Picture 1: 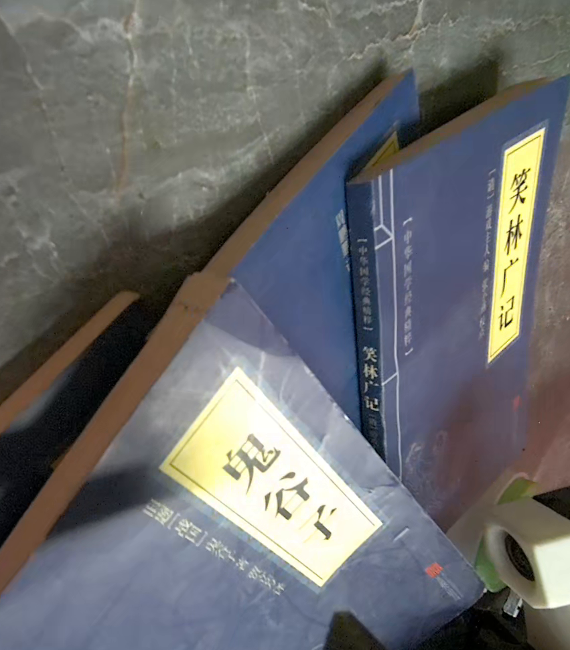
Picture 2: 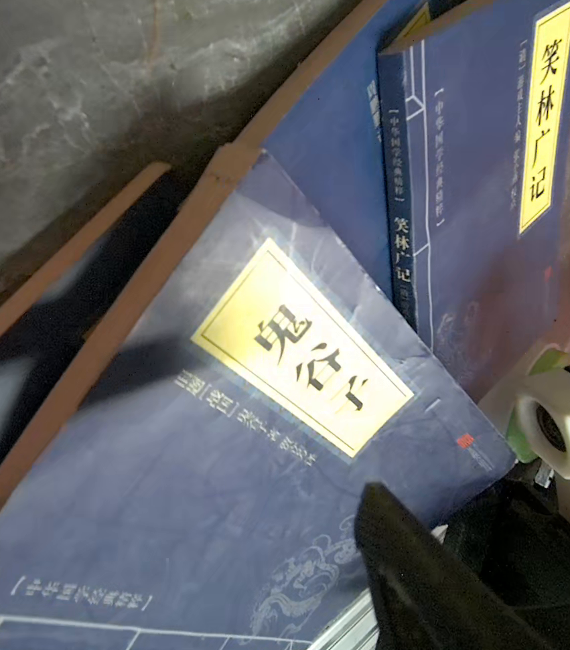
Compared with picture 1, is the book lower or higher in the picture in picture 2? higher
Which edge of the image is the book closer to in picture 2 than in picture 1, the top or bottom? top
